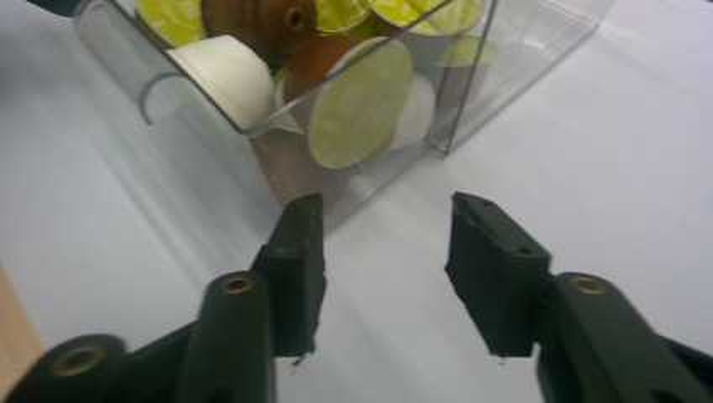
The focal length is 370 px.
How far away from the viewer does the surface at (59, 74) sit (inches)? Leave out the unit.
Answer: 10.3
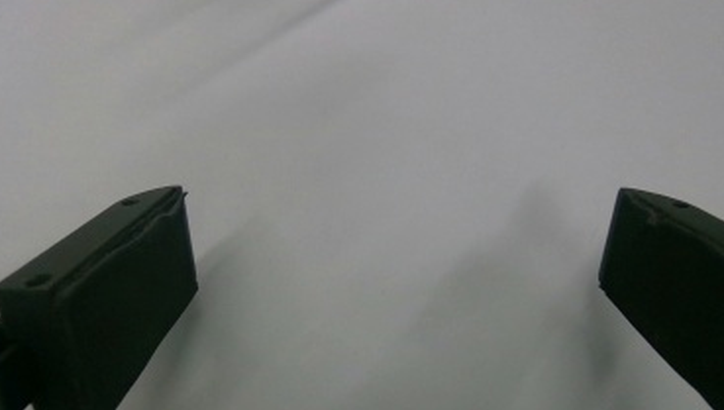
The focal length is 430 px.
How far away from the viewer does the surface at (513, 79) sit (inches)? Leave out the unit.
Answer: 5.5
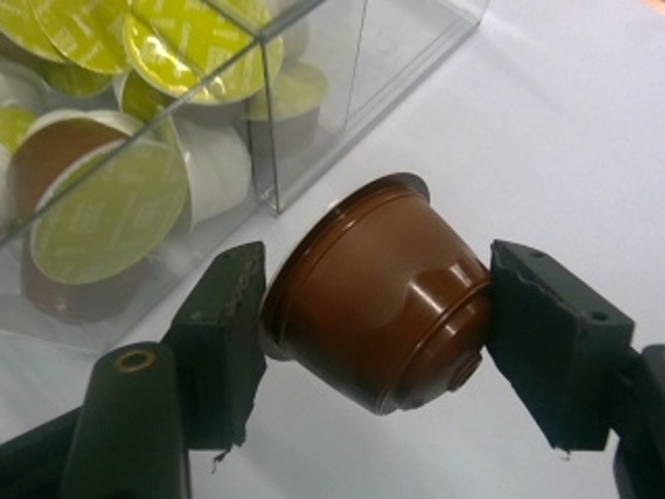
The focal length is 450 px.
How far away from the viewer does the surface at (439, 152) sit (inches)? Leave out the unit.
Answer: 9.8
